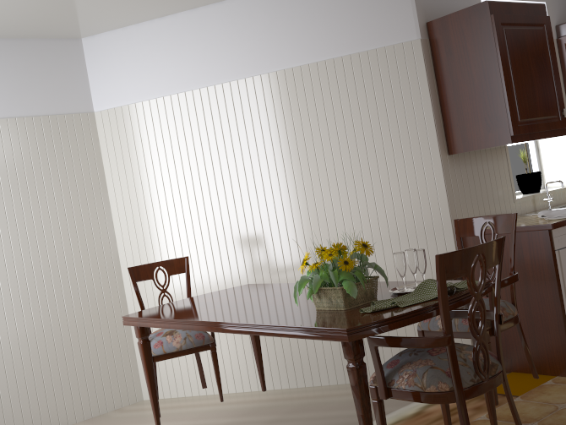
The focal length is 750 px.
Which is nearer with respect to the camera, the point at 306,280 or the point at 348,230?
the point at 306,280

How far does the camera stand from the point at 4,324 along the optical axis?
454 centimetres

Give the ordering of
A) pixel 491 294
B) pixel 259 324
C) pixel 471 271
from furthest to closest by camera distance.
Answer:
1. pixel 491 294
2. pixel 259 324
3. pixel 471 271

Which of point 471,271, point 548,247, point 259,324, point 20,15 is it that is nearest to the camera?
point 471,271

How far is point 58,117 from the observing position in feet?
15.9

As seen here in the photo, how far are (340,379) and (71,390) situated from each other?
1691 mm

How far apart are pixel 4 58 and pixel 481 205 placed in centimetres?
307

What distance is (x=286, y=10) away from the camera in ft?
14.8

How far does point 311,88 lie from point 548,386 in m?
2.13

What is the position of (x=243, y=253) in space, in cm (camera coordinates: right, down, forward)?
(-25, 25, 472)

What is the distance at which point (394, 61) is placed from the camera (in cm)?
430

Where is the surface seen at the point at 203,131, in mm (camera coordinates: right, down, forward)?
(-506, -515, 4742)

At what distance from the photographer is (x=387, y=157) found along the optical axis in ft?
14.3

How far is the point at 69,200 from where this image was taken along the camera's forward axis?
4.85 m

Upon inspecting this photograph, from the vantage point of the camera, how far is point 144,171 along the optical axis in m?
4.91

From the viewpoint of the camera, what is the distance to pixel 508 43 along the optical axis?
399 centimetres

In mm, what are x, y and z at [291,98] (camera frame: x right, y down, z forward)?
(55, -694, 4529)

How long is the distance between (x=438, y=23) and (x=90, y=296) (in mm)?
2762

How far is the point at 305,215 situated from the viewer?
179 inches

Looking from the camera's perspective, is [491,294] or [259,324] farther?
[491,294]

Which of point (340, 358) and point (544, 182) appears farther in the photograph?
point (544, 182)

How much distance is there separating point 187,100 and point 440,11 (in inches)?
65.4

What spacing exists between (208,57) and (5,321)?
2026 mm
